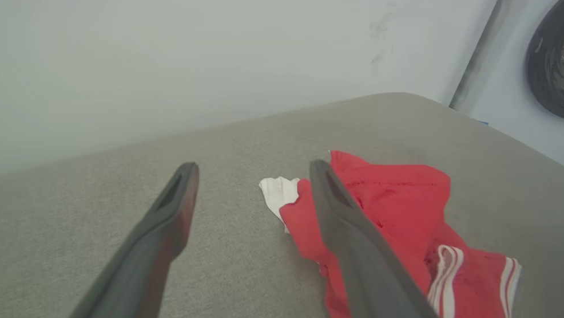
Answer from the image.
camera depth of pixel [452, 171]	0.419 meters
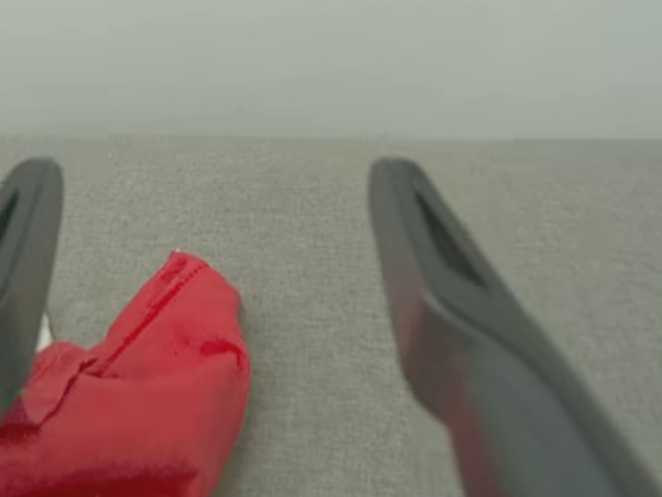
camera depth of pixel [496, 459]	0.075 meters
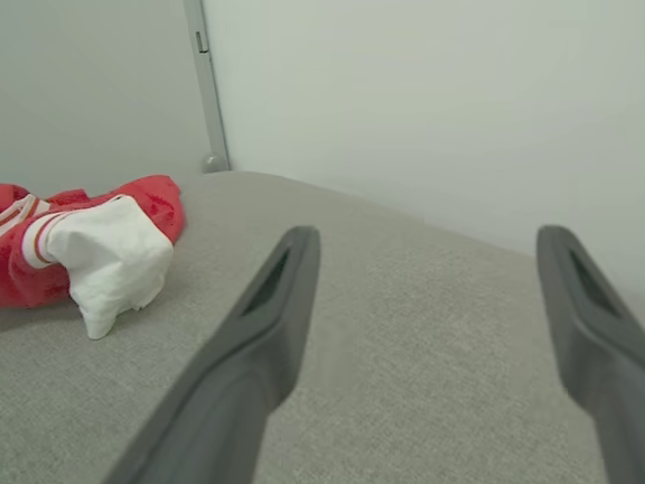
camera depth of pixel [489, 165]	0.655 meters
